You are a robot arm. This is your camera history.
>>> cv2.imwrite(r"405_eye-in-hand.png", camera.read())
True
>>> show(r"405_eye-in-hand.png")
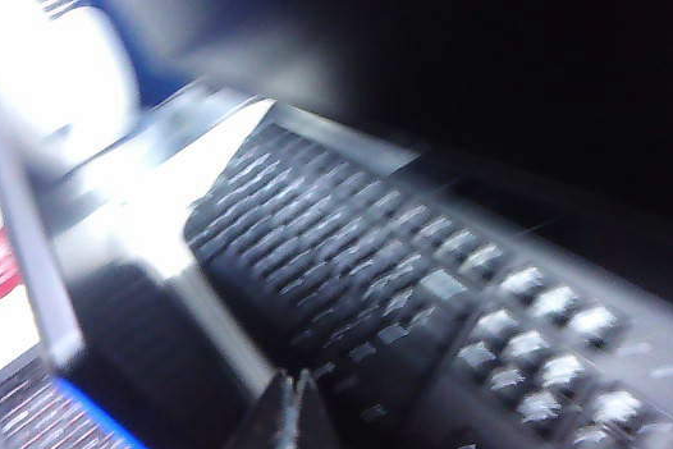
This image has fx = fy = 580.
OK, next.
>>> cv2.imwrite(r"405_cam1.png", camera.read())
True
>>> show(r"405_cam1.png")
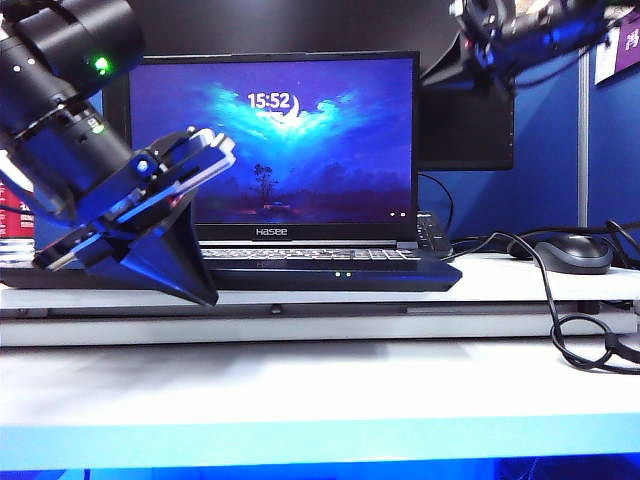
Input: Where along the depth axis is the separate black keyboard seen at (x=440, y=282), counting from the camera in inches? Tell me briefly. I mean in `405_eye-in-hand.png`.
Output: In camera coordinates, the separate black keyboard seen at (x=440, y=282) has a depth of 12.7 in.
